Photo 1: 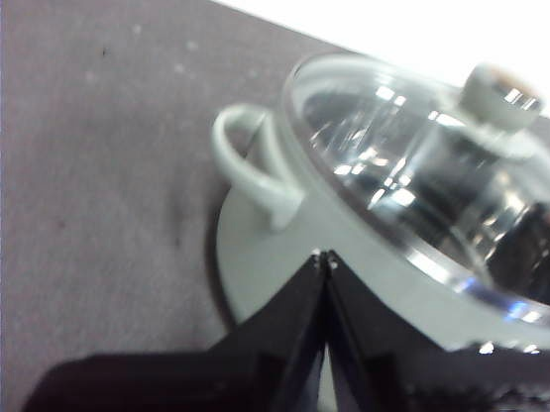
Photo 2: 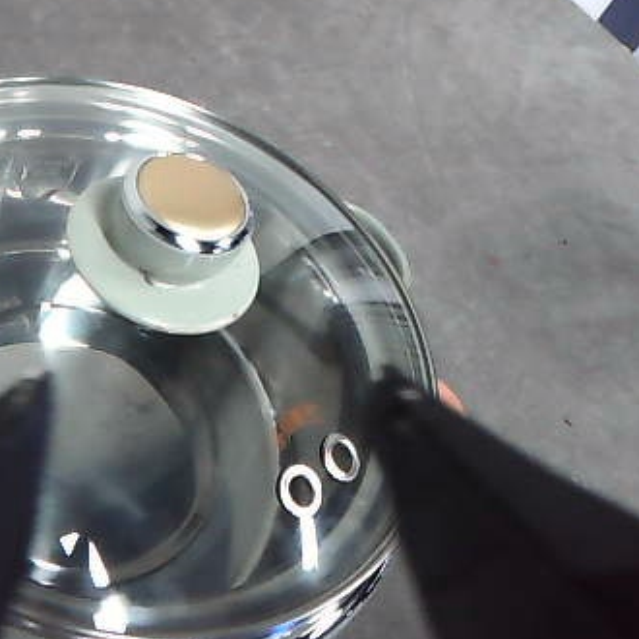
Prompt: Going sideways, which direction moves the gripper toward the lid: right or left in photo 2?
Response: left

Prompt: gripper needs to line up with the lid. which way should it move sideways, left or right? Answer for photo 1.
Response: right

